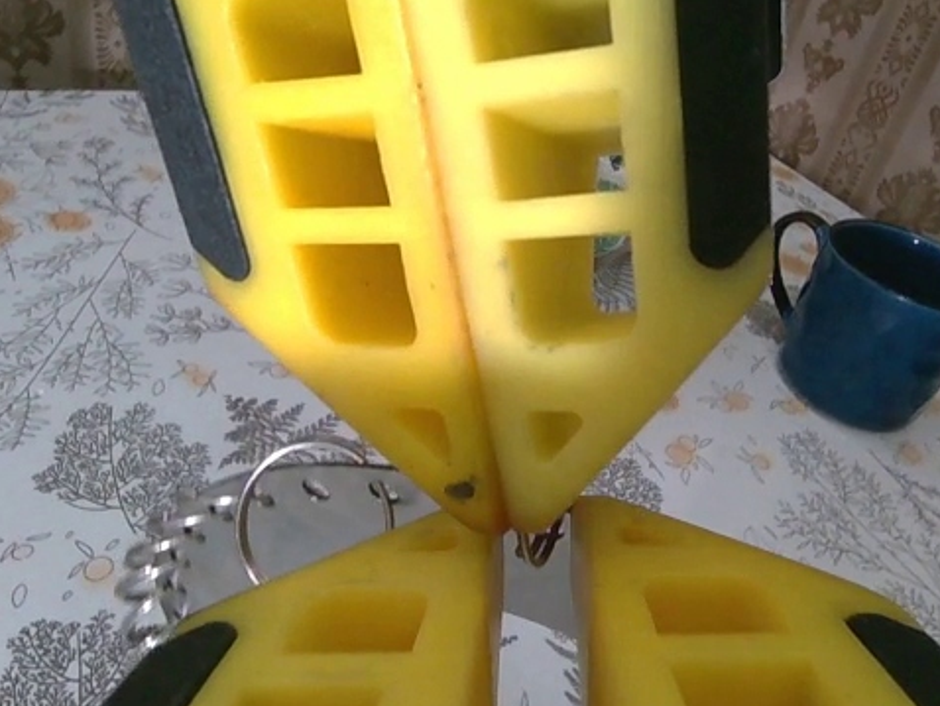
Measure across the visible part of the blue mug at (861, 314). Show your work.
Physical span ≈ 11.6 cm
Edges: (814, 408), (904, 229)
Span in the image = √((904 - 814)² + (408 - 229)²) = 200 px
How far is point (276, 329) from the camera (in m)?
0.069
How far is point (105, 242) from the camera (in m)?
0.406
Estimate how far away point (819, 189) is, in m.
0.697
